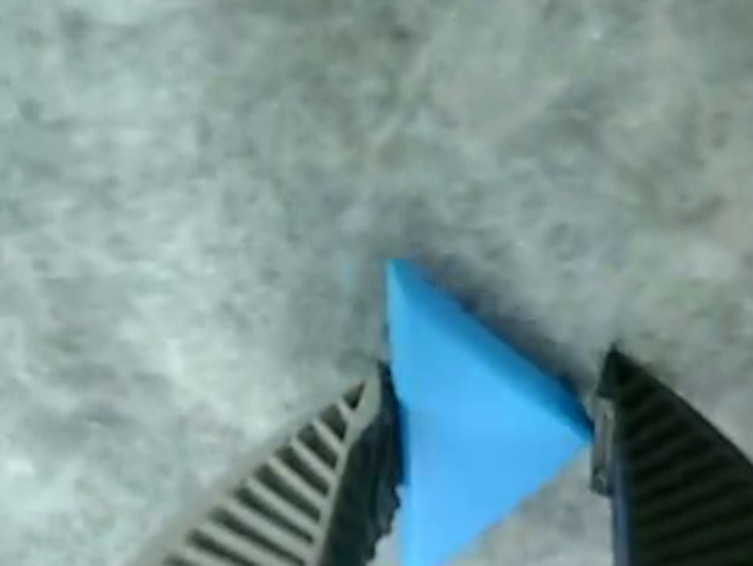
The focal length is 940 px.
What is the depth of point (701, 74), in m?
0.10
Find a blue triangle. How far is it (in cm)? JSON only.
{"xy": [466, 408], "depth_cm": 10.9}
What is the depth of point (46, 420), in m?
0.12
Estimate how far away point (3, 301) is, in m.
0.10
